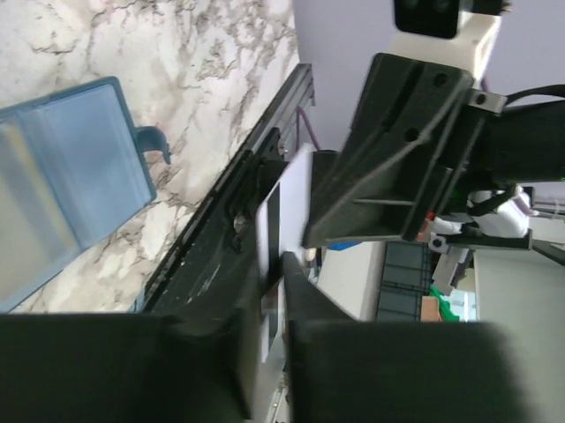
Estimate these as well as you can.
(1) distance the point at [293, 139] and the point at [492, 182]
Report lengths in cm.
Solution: 44.4
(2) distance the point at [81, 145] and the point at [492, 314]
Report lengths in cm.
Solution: 344.3
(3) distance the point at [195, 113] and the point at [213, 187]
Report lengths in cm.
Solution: 9.0
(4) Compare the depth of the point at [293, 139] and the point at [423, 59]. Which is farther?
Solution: point at [293, 139]
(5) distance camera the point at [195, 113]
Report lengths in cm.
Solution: 35.8
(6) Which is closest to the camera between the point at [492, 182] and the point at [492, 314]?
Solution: point at [492, 182]
